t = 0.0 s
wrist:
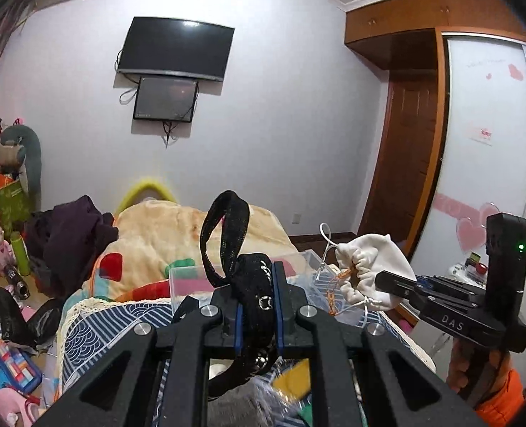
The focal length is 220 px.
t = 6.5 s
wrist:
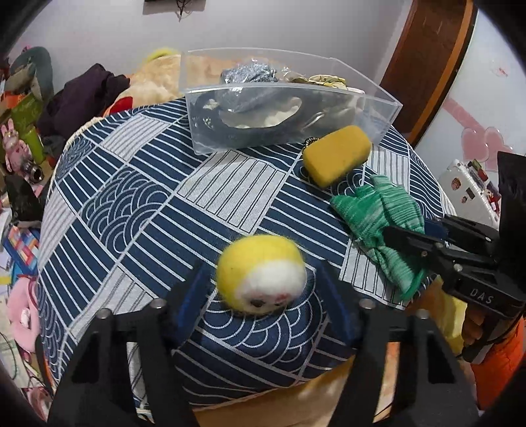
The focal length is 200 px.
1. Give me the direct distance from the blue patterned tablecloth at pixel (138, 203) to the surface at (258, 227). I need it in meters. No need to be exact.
0.1 m
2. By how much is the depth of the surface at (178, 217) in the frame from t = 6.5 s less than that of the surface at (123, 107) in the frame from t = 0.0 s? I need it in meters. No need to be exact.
0.9 m
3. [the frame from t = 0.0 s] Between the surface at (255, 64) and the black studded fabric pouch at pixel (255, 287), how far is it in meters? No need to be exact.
1.7 m
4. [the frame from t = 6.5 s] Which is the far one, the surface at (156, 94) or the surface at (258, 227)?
the surface at (156, 94)
